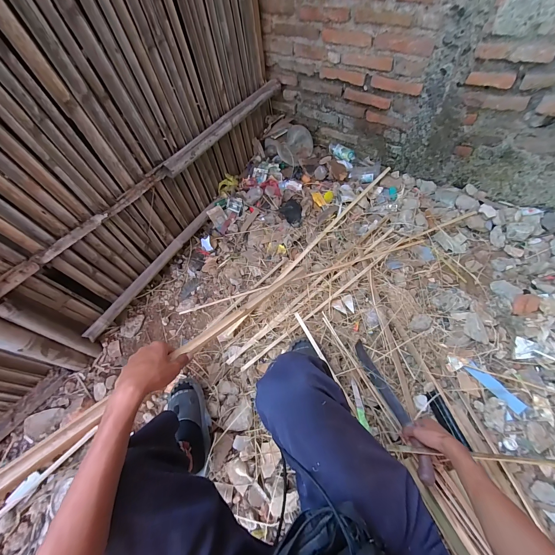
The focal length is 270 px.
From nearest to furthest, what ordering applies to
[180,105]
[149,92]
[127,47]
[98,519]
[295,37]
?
[98,519]
[127,47]
[149,92]
[180,105]
[295,37]

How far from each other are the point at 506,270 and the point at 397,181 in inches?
24.42

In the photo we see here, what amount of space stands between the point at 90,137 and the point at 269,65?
1014mm

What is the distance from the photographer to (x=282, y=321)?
3.395ft

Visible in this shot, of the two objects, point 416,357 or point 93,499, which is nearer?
point 93,499

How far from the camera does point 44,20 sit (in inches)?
25.50

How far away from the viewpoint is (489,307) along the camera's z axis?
0.996m

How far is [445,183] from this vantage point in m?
1.300

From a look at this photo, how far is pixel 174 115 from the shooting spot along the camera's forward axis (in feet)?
3.313

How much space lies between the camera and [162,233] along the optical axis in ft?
3.794

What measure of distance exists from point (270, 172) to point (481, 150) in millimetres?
955

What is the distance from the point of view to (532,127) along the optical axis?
1024 millimetres

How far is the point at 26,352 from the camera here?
880mm

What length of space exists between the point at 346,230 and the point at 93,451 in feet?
3.655

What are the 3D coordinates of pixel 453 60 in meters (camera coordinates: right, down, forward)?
(0.635, -0.782, 0.966)

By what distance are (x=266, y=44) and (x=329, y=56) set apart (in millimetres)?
337

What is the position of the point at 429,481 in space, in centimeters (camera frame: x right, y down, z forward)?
(37.2, 50.0, 65.6)

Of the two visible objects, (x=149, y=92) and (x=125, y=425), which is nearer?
(x=125, y=425)

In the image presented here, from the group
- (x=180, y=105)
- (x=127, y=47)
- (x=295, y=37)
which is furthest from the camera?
(x=295, y=37)

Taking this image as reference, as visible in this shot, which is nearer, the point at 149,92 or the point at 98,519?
the point at 98,519

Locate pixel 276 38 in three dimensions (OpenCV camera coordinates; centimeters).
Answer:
(-0.3, -112.8, 126.6)

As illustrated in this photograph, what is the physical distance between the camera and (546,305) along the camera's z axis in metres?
1.014

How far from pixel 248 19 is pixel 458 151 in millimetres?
1064
